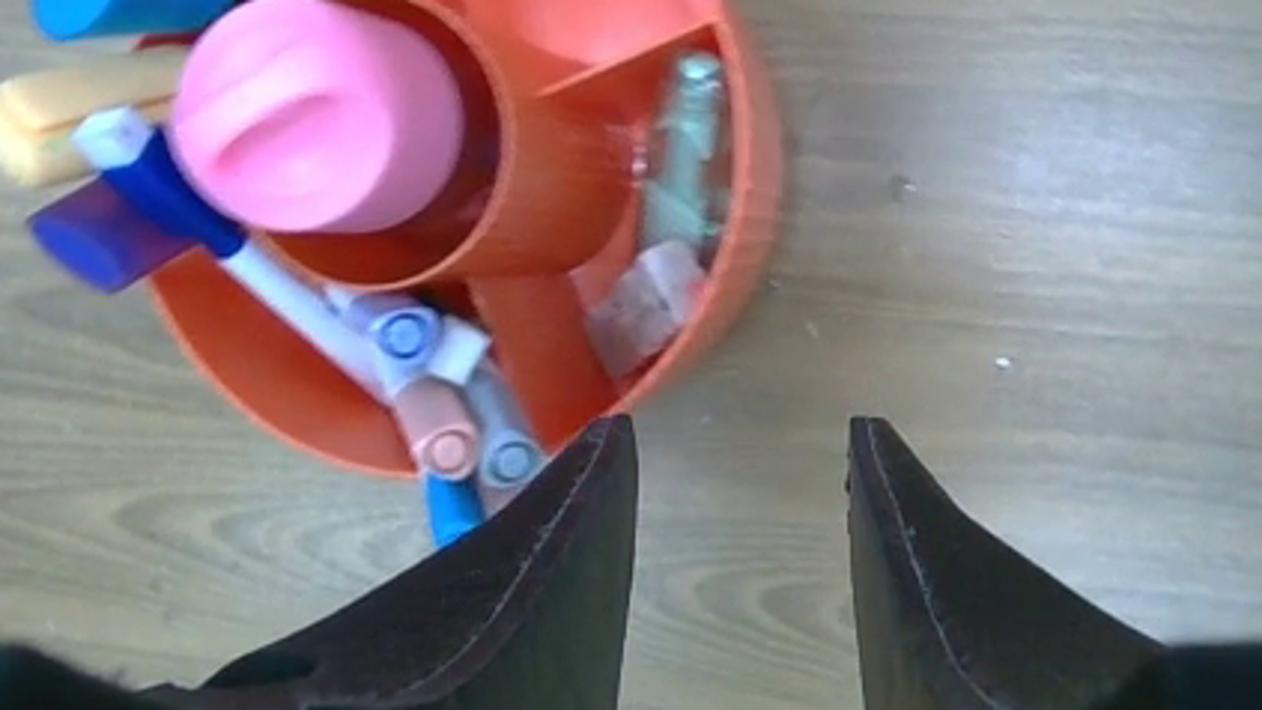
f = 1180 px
Query: What depth would a depth sensor at the camera report for the pink highlighter seen at 317,120, in meters?
Result: 0.198
Query: how wide would u say the pink highlighter seen at 317,120 is
Report lengths in meters.
Result: 0.049
